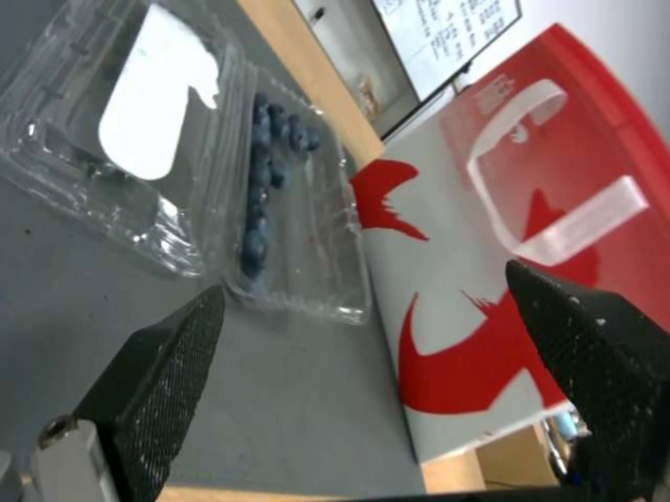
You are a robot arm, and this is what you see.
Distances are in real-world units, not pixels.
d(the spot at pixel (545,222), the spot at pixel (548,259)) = 5.1cm
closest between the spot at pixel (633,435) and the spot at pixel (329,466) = The spot at pixel (633,435)
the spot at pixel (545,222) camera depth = 31.6cm
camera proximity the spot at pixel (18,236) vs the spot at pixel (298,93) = The spot at pixel (18,236)
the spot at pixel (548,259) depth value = 27.7cm
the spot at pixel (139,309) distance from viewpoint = 16.1cm
